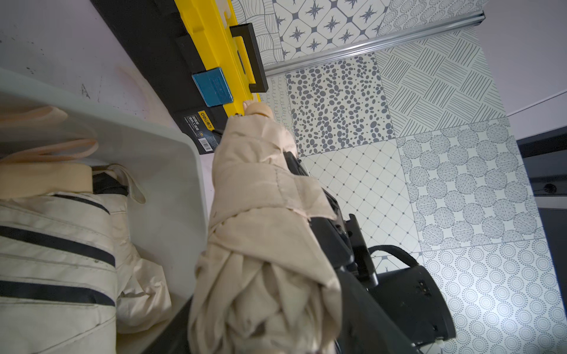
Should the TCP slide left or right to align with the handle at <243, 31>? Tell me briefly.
Going by the photo, left.
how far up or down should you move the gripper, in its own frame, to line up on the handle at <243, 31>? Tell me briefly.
Shift 14.1 centimeters up to line up.
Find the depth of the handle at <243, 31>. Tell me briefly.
Looks like 37.9 centimeters.
